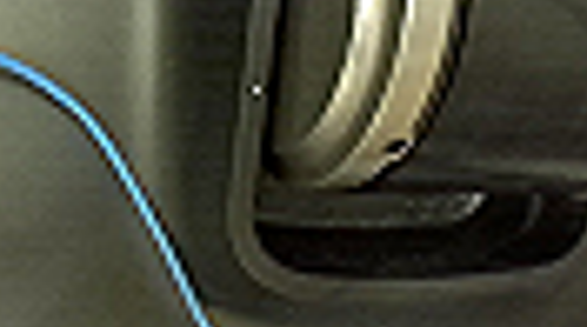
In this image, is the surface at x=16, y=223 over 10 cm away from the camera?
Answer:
yes
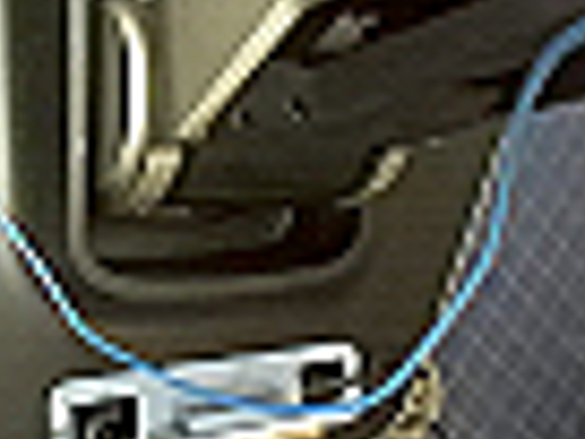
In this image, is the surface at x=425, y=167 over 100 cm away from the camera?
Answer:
no
